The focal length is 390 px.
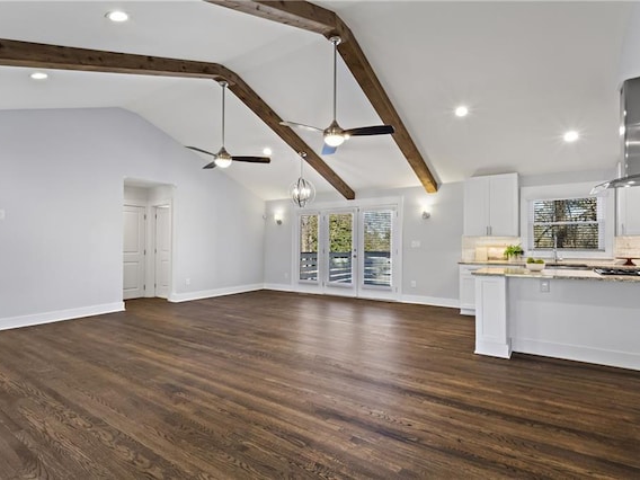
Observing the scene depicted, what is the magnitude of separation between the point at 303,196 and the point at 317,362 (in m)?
4.35

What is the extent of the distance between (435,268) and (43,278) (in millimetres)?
6762

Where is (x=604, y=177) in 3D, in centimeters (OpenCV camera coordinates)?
(449, -99, 612)

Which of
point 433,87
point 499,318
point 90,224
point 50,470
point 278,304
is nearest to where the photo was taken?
point 50,470

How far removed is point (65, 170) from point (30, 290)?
1.90 meters

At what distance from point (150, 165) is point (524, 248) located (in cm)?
701

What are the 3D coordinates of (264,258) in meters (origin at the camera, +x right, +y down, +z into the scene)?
(-1.48, 0.49, 10.23)

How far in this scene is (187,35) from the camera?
417 cm

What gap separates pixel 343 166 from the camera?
304 inches

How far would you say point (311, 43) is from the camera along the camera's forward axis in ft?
15.4

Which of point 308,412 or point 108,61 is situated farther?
point 108,61

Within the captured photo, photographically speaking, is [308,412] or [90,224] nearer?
[308,412]

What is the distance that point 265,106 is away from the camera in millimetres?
6184

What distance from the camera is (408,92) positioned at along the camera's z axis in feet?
17.2

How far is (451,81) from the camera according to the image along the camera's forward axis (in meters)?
4.85

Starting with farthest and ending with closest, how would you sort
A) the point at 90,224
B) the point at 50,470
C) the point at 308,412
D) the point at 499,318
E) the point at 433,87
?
the point at 90,224 > the point at 433,87 > the point at 499,318 > the point at 308,412 > the point at 50,470

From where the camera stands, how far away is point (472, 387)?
3.34m

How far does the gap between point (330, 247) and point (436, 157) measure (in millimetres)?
3484

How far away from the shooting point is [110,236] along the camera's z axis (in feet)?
22.0

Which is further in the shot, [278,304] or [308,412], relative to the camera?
[278,304]

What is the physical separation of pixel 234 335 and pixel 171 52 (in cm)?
360

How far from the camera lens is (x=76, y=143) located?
6.20m

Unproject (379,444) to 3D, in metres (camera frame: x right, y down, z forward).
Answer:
(0.37, 1.26, 2.39)
